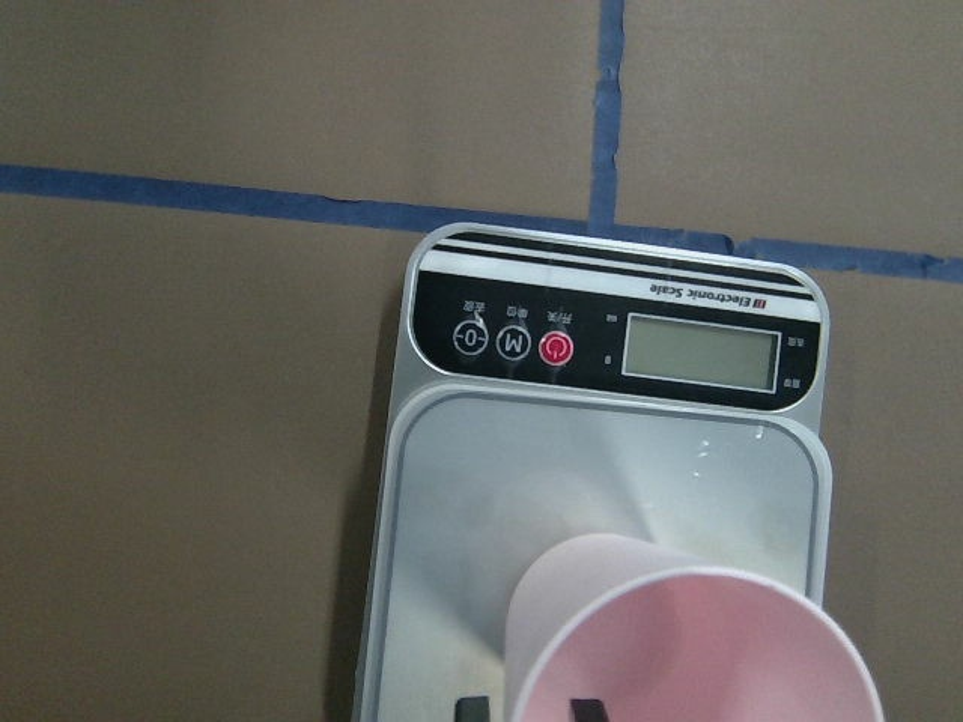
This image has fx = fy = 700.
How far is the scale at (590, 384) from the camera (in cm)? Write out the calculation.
True size ≈ 14.4 cm
Opposite edges: (384, 469), (827, 521)
Size in pixels = sqrt((827 - 384)^2 + (521 - 469)^2) = 446 px
Depth = focal length * true size / size in pixels = 700 * 14.4 / 446 = 22.6 cm
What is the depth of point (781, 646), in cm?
16.3
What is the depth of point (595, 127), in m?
0.260
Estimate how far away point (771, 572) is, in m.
0.226
